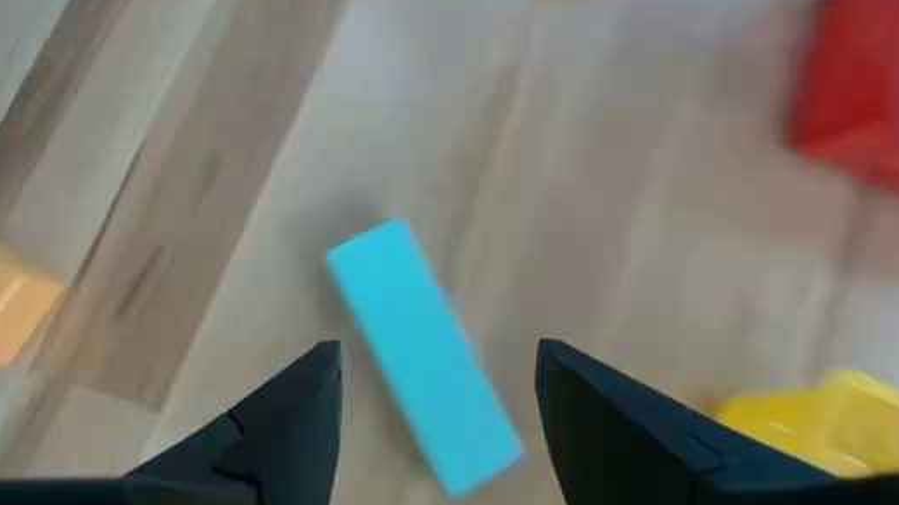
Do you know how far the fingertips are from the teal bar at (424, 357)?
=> Distance is 75 mm.
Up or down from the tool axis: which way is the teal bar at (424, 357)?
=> You'd move down.
